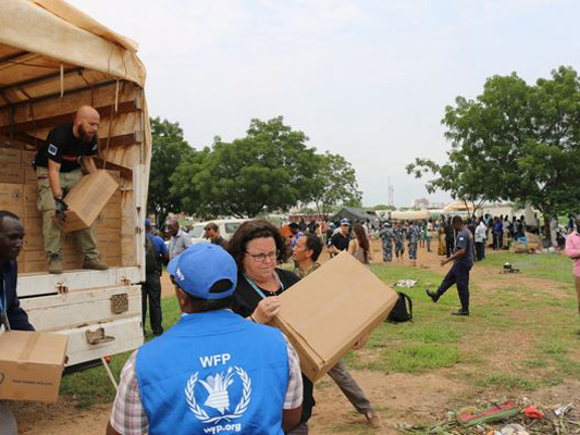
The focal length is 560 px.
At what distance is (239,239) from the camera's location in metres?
2.86

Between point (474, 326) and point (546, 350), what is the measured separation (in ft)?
5.51

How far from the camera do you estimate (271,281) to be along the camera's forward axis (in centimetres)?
286

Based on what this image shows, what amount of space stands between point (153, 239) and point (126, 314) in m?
3.63

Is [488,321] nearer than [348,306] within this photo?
No

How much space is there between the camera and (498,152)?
25500 millimetres

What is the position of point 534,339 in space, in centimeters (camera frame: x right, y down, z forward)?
(332, 166, 753)

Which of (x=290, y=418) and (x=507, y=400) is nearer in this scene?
(x=290, y=418)

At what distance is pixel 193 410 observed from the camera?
1.50 meters

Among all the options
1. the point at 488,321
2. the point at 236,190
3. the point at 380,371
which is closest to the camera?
the point at 380,371

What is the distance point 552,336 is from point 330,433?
462 cm

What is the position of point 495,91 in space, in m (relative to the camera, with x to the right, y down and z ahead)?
(9.69, -5.92, 26.14)

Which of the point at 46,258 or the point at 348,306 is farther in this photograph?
the point at 46,258

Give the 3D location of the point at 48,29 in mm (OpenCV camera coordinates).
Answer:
(-1590, -1236, 3666)

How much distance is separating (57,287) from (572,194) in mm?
22669

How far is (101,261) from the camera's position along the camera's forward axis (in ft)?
15.6

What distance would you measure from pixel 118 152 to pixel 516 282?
11615mm

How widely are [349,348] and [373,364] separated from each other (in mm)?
3958

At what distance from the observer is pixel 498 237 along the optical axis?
1035 inches

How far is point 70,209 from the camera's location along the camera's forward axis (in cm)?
411

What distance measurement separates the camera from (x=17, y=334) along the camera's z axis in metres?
2.74

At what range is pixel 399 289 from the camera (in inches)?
485

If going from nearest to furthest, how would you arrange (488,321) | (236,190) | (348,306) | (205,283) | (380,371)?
(205,283)
(348,306)
(380,371)
(488,321)
(236,190)
